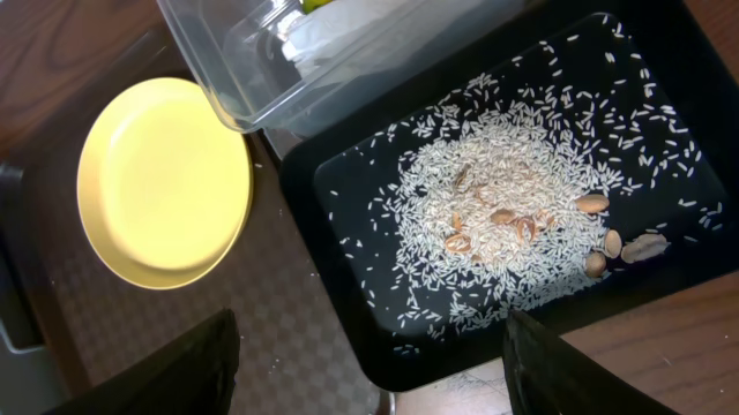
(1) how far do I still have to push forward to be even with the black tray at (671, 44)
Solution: 18.0 centimeters.
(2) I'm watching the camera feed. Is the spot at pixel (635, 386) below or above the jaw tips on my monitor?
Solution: Below.
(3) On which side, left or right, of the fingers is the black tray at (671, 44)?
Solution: Right.
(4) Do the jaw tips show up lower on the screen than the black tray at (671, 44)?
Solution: Yes.
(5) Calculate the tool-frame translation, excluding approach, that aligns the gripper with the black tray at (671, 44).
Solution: Right by 18.8 centimeters, up by 6.7 centimeters.
